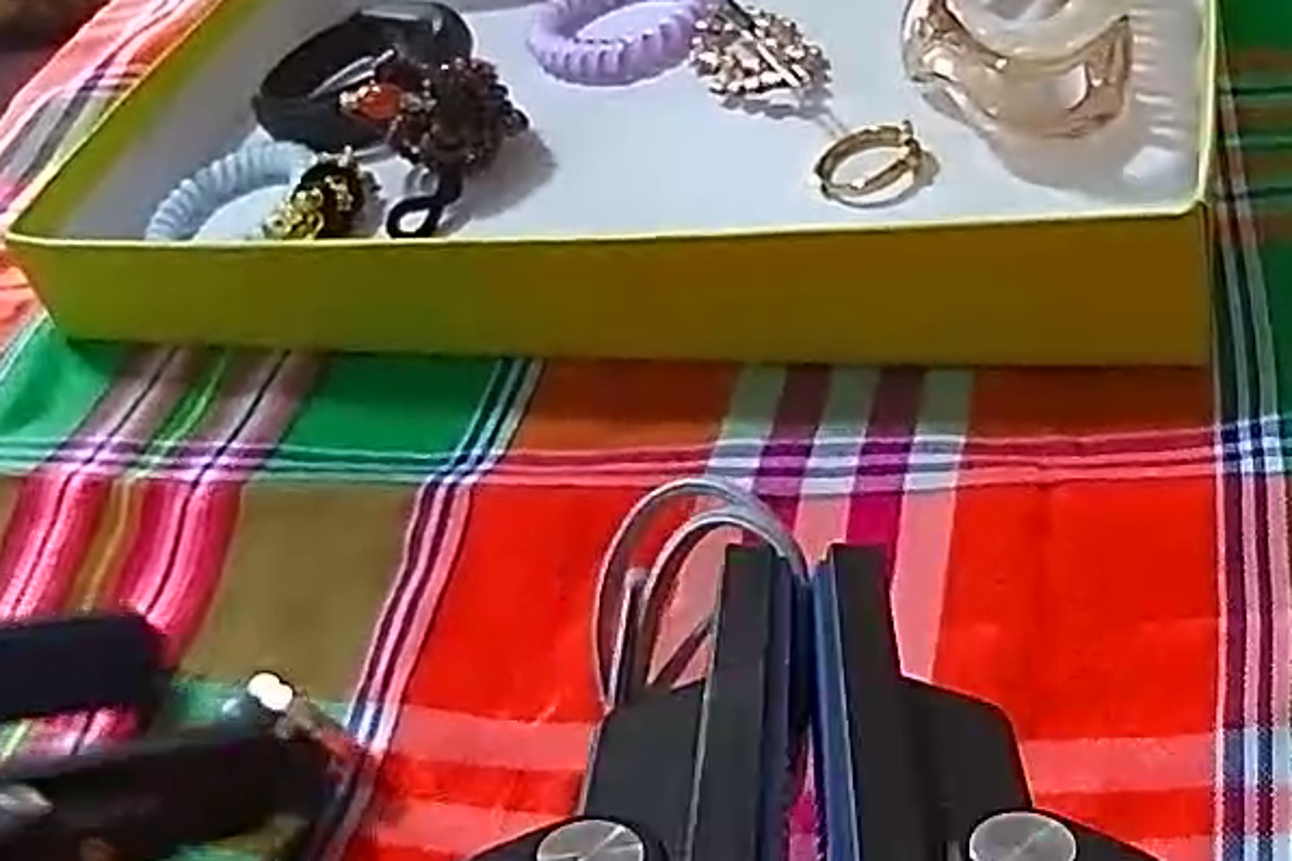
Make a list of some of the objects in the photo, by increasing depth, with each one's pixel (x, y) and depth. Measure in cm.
1. gold ring: [884, 163], 27.4 cm
2. black hair tie: [304, 98], 33.3 cm
3. light blue hair tie: [258, 163], 33.3 cm

